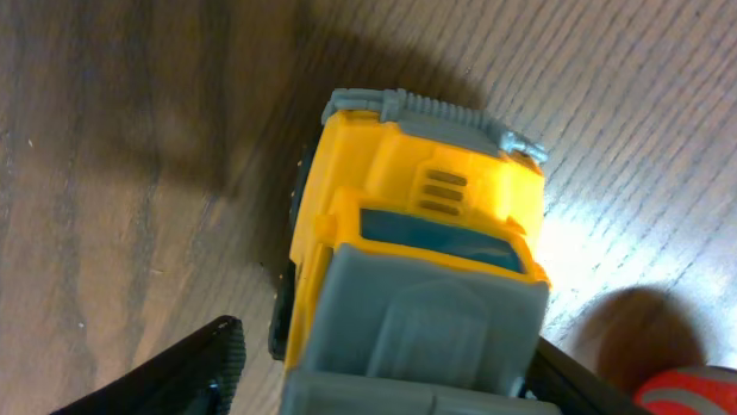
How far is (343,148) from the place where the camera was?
3.25 inches

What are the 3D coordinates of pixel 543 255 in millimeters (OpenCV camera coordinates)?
(62, 17, 135)

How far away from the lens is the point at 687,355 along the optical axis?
0.152m

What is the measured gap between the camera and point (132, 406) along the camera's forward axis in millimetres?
55

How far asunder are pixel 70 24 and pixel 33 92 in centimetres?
2.5

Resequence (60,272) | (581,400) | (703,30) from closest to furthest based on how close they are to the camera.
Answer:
1. (581,400)
2. (703,30)
3. (60,272)

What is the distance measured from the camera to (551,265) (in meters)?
0.137

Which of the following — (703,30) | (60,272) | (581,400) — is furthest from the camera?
(60,272)

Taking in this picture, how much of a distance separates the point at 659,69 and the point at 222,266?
0.501ft

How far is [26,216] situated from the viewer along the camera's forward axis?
0.428 feet

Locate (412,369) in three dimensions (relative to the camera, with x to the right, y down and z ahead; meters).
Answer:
(0.007, 0.027, 0.064)

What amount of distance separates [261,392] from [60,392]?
84mm

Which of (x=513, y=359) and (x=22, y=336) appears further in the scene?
(x=22, y=336)

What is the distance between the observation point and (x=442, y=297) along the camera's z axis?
6.4 cm

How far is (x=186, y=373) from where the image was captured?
0.068 metres

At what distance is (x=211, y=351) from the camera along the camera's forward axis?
0.255 ft

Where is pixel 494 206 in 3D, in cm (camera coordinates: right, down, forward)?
(2.6, 0.0, 7.9)

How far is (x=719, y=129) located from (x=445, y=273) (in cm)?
11.7

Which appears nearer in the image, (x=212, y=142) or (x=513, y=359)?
(x=513, y=359)

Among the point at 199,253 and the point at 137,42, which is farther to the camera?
the point at 199,253

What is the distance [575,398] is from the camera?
62mm

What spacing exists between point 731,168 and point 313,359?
0.145m

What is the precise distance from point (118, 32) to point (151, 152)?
1.37 inches
